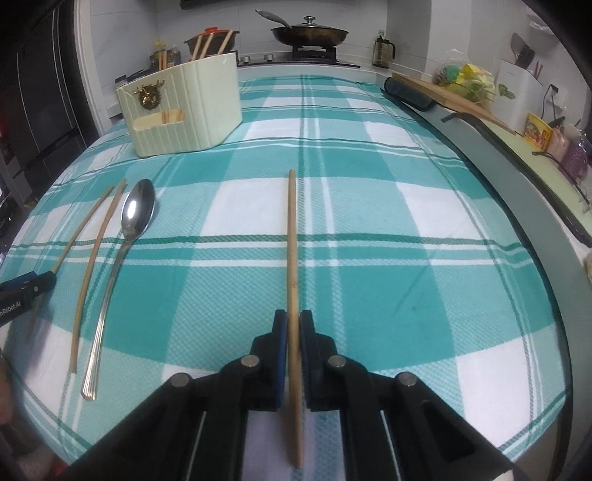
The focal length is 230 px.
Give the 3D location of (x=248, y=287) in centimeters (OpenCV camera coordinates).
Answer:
(-2.7, 1.9, 13.9)

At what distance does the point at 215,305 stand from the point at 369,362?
95mm

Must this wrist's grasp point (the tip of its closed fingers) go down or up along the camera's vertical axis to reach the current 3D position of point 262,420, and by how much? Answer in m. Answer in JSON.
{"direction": "down", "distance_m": 0.045}

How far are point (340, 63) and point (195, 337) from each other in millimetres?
936

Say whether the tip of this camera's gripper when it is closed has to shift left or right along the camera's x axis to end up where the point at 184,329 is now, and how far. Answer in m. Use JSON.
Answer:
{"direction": "left", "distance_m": 0.065}

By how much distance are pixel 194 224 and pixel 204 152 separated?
135mm

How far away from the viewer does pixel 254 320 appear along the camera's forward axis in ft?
0.41

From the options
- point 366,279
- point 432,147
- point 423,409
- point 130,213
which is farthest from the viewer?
point 432,147

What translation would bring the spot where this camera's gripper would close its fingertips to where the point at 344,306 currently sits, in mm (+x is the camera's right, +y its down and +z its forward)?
(30, -6, 1)

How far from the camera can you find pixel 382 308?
12.8cm

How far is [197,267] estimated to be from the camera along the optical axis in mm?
149

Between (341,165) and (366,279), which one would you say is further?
(341,165)

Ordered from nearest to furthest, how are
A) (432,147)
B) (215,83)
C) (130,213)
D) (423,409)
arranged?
(423,409) < (130,213) < (215,83) < (432,147)

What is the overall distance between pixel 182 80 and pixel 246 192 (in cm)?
16.3

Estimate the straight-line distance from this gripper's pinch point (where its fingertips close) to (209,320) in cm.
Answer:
5.0

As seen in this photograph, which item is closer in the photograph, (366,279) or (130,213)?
(366,279)

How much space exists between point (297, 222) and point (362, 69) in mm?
768

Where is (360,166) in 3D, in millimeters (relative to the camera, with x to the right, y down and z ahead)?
(74, -96, 223)

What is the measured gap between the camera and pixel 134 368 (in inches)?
4.00

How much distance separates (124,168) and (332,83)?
590 millimetres

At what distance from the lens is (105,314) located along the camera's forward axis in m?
0.12

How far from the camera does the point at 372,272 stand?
0.14m

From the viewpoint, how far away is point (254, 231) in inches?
6.63

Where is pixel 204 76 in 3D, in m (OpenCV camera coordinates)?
(-0.100, -0.206, 0.184)

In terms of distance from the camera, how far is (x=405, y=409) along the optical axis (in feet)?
0.17

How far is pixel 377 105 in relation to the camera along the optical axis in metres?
0.39
